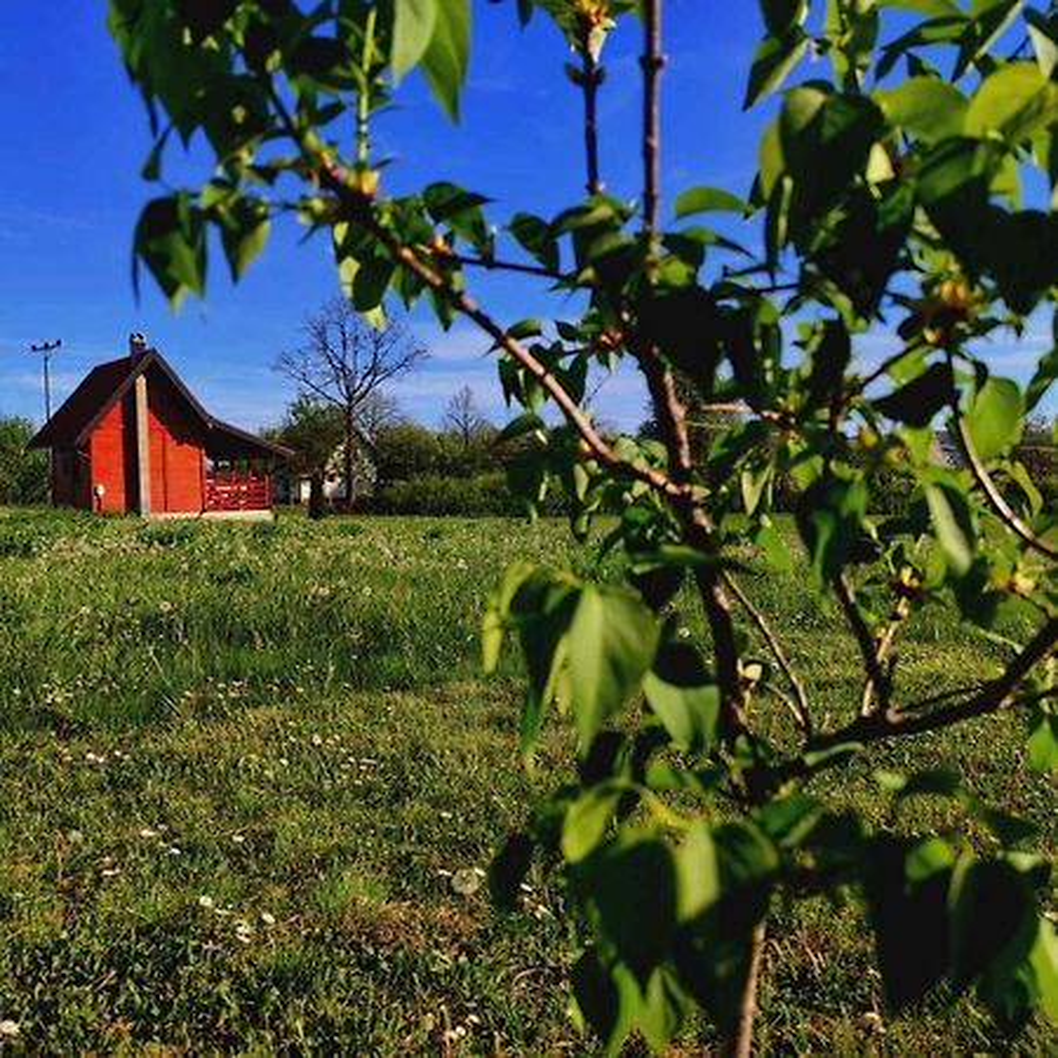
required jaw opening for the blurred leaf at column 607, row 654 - 3.7 cm.
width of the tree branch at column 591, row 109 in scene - 0.7 cm.
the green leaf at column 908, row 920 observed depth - 75.5 cm.
